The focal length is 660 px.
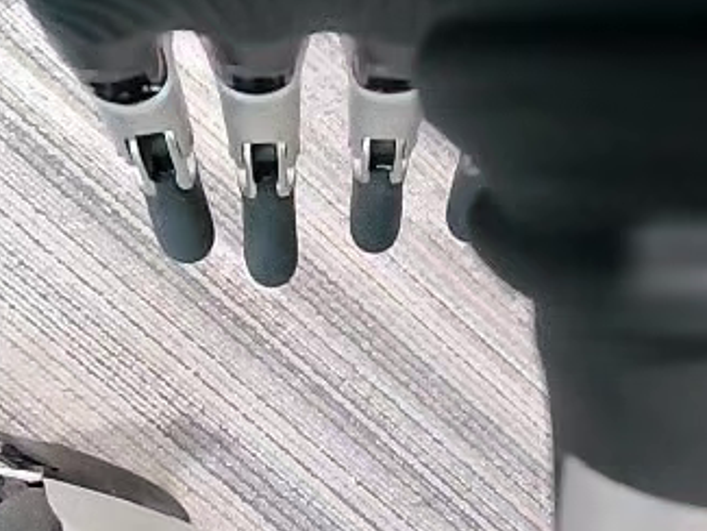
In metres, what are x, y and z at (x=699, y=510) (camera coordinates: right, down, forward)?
(0.030, 0.021, 0.056)

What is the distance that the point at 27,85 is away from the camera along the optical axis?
0.443m

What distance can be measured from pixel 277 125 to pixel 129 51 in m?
0.049

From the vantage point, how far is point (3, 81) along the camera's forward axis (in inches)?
17.26

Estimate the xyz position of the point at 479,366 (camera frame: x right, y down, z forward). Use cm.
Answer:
(9.6, 7.7, 49.4)

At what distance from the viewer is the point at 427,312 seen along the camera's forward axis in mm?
495

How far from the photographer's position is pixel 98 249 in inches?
16.72

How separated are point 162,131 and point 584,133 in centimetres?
9.9

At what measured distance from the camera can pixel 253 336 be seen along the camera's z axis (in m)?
0.441

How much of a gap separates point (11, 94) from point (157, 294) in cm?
16.2

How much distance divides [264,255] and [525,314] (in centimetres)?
39.5

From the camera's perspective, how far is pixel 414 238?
0.515 metres

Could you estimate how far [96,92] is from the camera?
0.368 feet

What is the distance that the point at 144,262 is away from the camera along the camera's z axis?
1.420 ft

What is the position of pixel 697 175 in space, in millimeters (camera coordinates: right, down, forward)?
(26, -6, 53)

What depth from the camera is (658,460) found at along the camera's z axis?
57 mm

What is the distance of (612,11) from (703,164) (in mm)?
13
